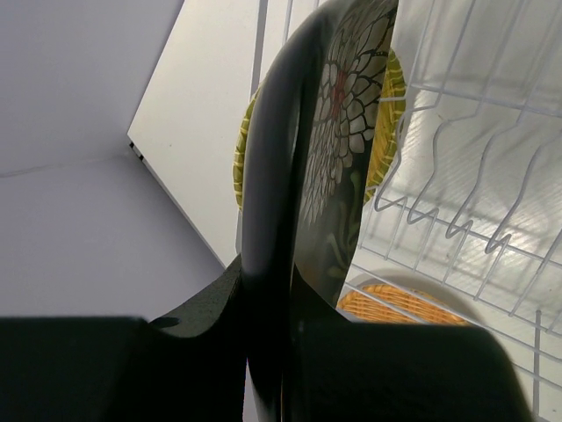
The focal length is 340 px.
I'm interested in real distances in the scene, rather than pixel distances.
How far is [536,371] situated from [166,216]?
1.778 feet

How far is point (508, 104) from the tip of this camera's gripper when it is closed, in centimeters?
24.5

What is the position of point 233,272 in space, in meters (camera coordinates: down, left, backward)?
(0.019, 0.015, -0.112)

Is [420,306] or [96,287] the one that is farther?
[96,287]

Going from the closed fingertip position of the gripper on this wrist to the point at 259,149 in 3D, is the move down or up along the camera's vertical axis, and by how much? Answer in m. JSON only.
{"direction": "up", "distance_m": 0.034}

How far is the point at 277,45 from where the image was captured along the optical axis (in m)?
0.370

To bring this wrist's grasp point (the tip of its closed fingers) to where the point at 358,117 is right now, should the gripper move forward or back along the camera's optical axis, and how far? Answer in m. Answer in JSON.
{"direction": "forward", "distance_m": 0.047}

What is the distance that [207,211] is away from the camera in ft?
1.731

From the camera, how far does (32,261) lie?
1.463 feet

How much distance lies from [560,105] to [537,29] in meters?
0.059

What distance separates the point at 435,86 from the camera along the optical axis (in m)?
0.301

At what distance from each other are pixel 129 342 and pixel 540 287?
1.241 ft

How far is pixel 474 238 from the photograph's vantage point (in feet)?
1.070

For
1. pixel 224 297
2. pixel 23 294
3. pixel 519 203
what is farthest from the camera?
pixel 23 294

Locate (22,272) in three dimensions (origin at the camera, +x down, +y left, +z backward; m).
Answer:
(0.075, 0.327, -0.432)

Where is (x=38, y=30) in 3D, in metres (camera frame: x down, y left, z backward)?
(-0.183, 0.242, -0.341)

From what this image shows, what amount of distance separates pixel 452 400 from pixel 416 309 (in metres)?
0.369

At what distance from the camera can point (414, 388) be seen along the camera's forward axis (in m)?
0.030

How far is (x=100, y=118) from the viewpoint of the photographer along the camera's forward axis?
0.503 m

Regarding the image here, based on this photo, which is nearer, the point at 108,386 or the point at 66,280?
the point at 108,386

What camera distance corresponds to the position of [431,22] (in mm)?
286

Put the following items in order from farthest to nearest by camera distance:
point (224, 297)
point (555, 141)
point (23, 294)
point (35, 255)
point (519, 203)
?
point (35, 255) > point (23, 294) > point (519, 203) > point (555, 141) > point (224, 297)

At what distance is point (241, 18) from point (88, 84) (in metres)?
0.217

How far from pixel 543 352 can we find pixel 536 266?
0.090m

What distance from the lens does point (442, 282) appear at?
1.116ft

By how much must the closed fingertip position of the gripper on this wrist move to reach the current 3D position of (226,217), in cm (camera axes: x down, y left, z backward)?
(-1.1, 7.2, -35.9)

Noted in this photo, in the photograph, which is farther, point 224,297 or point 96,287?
point 96,287
